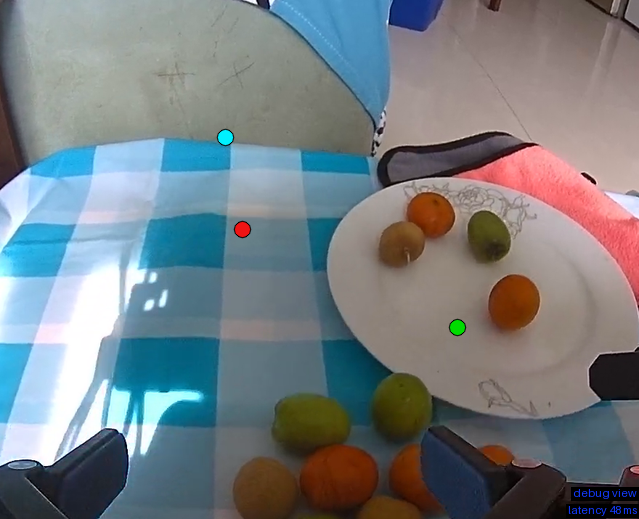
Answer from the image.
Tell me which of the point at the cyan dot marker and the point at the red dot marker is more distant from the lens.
point at the cyan dot marker
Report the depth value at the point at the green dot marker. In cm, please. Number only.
30.3
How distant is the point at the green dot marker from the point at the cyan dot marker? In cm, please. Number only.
25.0
